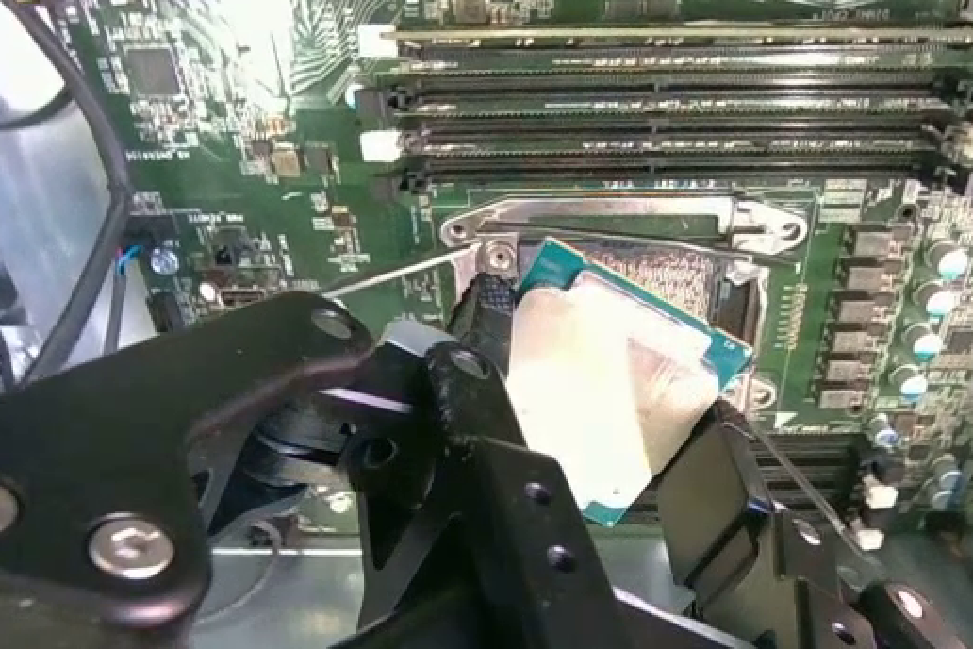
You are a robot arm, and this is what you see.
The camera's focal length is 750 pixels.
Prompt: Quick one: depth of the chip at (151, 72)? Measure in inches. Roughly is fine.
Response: about 7 in

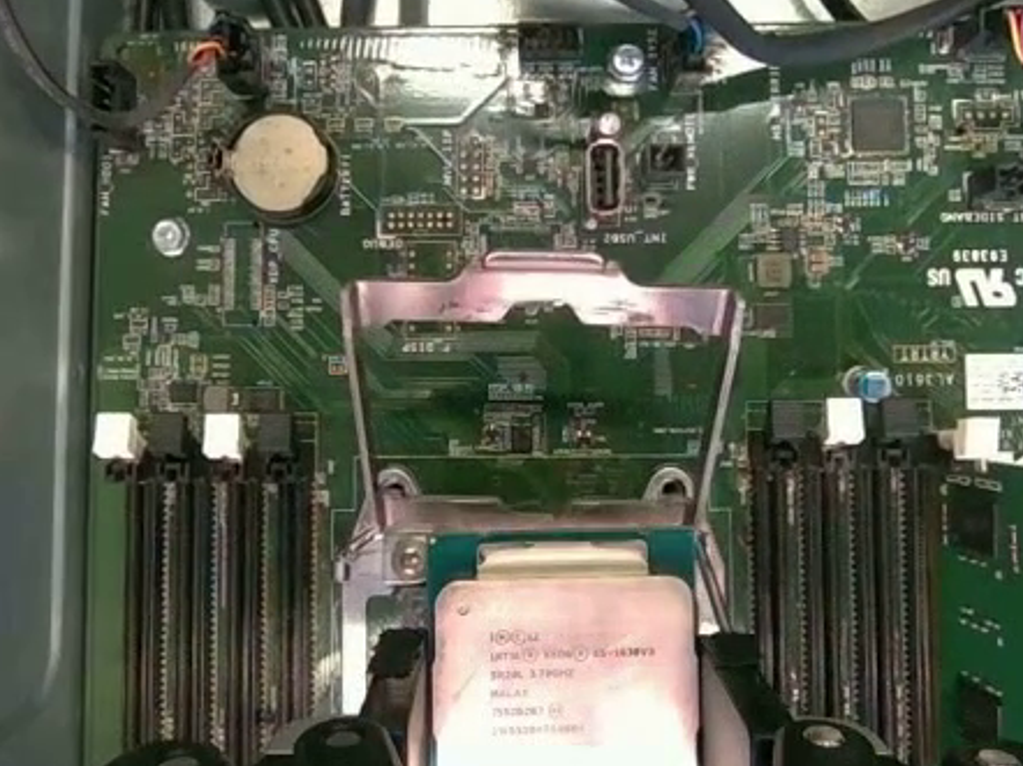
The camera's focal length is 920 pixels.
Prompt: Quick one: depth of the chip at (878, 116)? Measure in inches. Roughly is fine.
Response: about 7 in

